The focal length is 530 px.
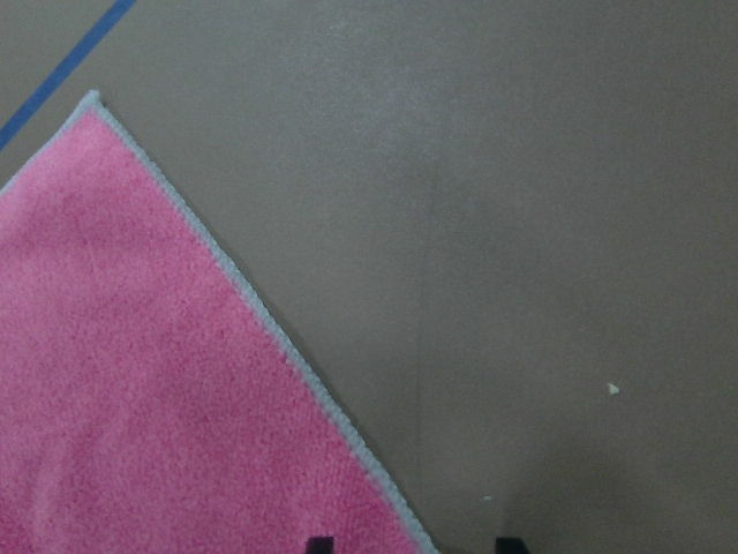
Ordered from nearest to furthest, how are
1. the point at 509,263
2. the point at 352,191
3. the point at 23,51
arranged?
the point at 509,263
the point at 352,191
the point at 23,51

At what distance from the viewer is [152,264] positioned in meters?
0.213

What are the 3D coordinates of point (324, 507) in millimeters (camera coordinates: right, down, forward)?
(-14, 75, 171)

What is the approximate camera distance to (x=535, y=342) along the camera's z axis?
16.8cm

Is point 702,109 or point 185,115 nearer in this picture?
point 702,109

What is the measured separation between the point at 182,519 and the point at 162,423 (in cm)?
3.4

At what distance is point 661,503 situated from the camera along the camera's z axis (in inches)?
5.86

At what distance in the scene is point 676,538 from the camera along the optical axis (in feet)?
0.479

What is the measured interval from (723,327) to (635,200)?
0.045m

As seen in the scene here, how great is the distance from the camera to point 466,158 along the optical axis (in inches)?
7.40

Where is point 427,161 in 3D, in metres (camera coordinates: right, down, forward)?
(0.021, -0.041, 0.192)

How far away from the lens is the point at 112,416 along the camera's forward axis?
202 millimetres

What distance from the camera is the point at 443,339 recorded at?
17.6 cm

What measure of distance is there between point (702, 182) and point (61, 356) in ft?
0.791

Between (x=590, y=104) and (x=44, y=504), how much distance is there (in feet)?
0.808

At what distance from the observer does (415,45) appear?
0.203 m

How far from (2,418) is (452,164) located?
206mm

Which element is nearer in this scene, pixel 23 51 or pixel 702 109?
pixel 702 109

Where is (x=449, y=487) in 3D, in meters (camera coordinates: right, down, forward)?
(0.025, 0.066, 0.166)

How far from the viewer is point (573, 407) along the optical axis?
161mm

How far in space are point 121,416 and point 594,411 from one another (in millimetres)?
167

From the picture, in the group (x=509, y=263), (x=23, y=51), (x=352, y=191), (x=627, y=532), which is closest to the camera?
(x=627, y=532)

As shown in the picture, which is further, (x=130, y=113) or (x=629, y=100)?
(x=130, y=113)
